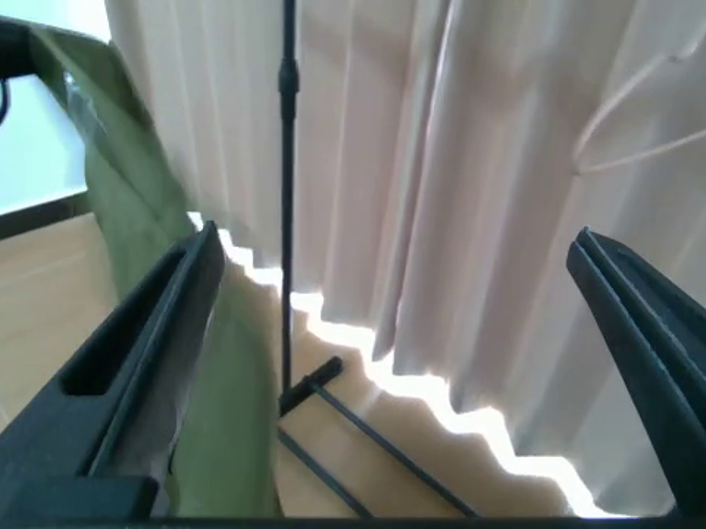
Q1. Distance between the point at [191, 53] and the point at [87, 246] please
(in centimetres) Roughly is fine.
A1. 79 cm

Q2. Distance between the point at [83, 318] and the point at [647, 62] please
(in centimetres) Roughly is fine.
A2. 142 cm

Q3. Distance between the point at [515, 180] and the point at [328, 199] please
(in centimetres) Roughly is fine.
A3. 47 cm

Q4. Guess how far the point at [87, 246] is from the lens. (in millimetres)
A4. 1609 mm

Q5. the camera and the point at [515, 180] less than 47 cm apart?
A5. no

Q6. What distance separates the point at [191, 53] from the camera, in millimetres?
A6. 1187 mm

